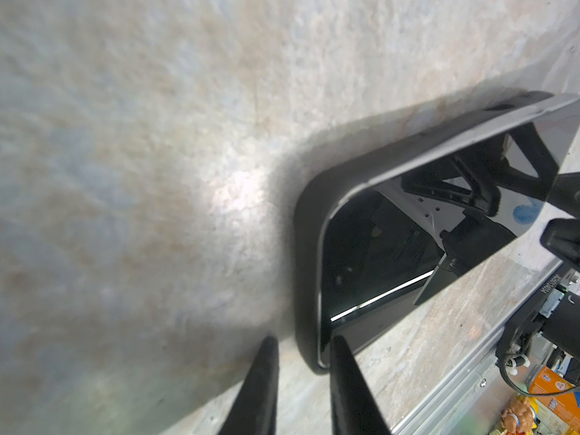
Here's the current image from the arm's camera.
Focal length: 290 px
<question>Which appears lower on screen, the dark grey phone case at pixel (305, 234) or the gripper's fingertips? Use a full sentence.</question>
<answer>In the shot, the gripper's fingertips appear lower than the dark grey phone case at pixel (305, 234).</answer>
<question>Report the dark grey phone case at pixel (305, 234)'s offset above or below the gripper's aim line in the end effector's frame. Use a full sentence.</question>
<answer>The vertical component of the dark grey phone case at pixel (305, 234)'s offset from the gripper axis, in the wrist image, is 1.7 inches up.</answer>
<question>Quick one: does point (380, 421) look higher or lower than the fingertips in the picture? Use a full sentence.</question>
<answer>In the picture, point (380, 421) appears lower than the fingertips.</answer>
